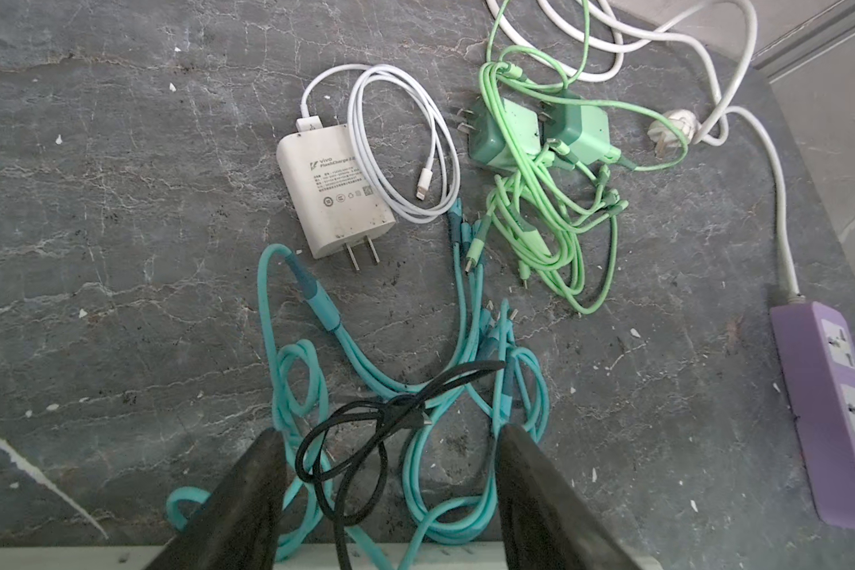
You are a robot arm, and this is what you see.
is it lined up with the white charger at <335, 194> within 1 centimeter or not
No.
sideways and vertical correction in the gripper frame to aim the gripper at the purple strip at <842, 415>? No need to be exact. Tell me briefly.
Move 35 centimeters to the right and 16 centimeters down.
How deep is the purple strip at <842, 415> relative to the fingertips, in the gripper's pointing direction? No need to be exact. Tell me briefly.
14 centimeters.
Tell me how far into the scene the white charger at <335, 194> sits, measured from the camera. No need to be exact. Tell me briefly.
I'd estimate 20 centimeters.
